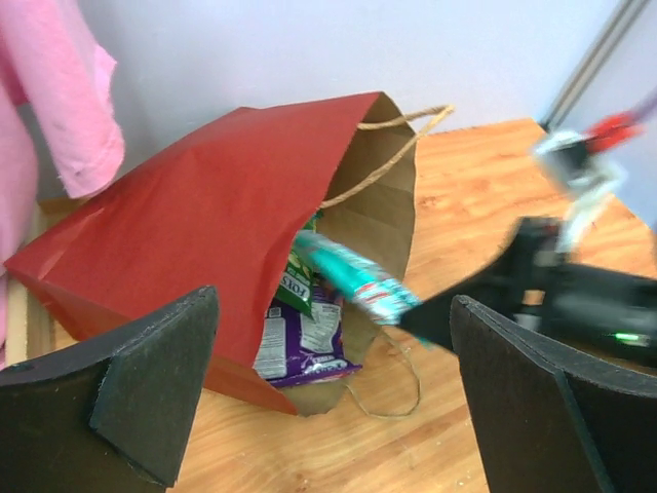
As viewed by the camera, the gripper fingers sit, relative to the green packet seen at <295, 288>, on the right.
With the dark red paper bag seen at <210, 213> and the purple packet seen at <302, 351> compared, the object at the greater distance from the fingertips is the purple packet.
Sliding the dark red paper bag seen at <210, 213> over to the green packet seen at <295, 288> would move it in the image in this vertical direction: down.
